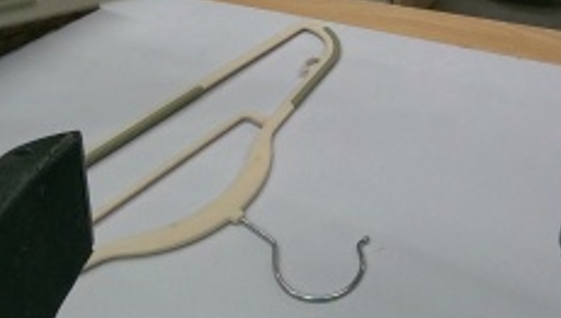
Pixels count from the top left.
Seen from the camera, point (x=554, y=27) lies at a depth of 158.8 centimeters.
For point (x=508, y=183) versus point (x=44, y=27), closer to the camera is point (x=508, y=183).
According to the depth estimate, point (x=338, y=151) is 34.3 centimeters from the camera.
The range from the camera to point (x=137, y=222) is 31.4 centimeters.
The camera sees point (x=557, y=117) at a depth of 34.2 centimeters.
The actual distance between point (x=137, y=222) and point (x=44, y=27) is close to 31.8 centimeters.
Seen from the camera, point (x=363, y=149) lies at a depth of 34.1 centimeters.
